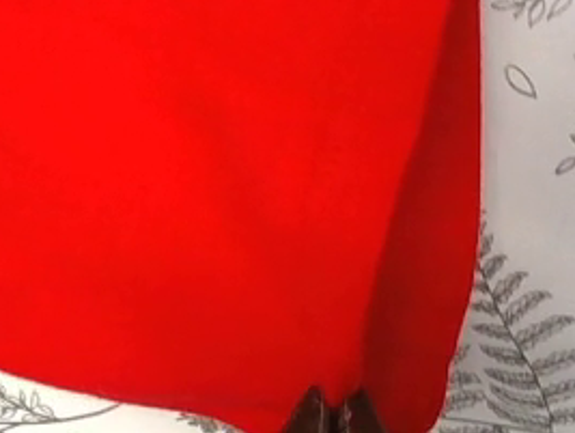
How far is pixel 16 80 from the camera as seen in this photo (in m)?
0.191

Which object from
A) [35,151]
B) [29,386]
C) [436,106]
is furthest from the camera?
[29,386]

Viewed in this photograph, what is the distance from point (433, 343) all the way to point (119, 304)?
0.238 feet

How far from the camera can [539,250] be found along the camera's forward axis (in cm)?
17.9

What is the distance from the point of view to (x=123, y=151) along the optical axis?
0.188 meters

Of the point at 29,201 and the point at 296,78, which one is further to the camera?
the point at 29,201

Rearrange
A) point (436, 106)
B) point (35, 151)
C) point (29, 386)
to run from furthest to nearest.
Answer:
point (29, 386) → point (35, 151) → point (436, 106)

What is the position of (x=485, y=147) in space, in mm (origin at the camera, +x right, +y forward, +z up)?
(42, 177, 14)

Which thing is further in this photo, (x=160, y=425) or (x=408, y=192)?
(x=160, y=425)

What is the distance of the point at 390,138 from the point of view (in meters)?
0.175

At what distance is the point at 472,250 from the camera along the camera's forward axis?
17.8cm

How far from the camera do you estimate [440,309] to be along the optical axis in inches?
7.10

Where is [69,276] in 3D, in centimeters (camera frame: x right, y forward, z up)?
(-5.0, 19.9, -1.4)

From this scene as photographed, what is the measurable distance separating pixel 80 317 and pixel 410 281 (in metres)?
0.079

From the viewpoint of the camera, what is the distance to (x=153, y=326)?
19.6cm

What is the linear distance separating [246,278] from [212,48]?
0.049 meters

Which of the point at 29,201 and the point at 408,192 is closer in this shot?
the point at 408,192

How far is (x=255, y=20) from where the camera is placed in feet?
0.576

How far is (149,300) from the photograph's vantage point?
0.640 feet

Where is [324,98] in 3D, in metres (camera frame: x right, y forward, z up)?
(0.008, 0.176, 0.024)

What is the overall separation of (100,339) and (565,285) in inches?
4.24

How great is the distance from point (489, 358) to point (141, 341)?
0.265 feet

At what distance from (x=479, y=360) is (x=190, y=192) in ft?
0.245
